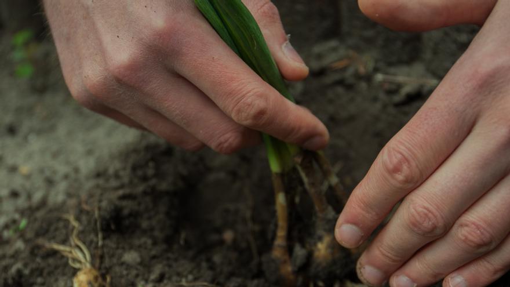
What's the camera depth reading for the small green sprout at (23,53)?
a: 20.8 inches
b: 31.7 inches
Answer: a: 20.8 inches
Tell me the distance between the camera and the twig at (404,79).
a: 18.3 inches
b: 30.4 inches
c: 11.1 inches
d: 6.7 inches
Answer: a: 18.3 inches
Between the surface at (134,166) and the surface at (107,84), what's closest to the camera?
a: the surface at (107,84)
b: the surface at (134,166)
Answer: a: the surface at (107,84)
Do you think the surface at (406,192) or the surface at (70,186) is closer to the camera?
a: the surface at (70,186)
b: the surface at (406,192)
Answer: b: the surface at (406,192)
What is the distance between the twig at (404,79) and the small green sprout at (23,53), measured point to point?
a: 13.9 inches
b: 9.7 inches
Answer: b: 9.7 inches
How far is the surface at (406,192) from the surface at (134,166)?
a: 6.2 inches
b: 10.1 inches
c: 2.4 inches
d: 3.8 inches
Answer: a: 6.2 inches
